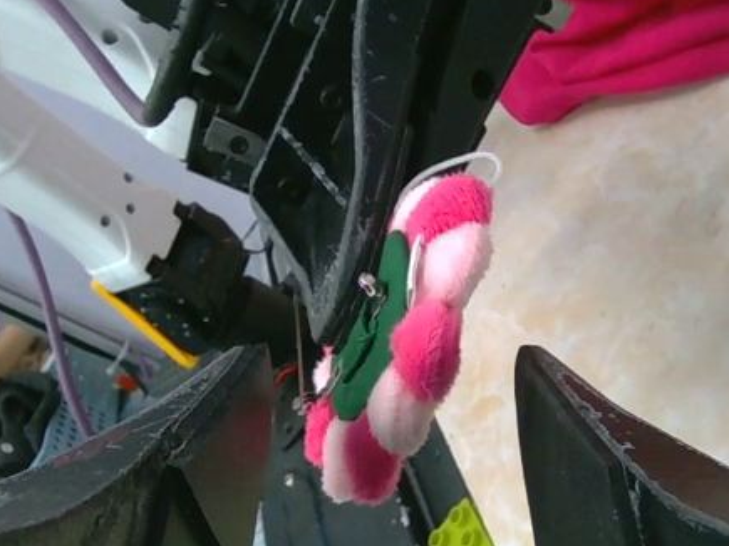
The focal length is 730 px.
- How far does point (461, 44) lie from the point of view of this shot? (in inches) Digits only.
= 7.5
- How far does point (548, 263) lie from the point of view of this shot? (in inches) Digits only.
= 15.3
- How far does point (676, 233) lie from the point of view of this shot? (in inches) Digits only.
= 12.7
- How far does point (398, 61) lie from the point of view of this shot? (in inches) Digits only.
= 7.3
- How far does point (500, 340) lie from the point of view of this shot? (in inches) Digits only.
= 15.5
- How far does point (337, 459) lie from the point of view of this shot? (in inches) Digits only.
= 5.7
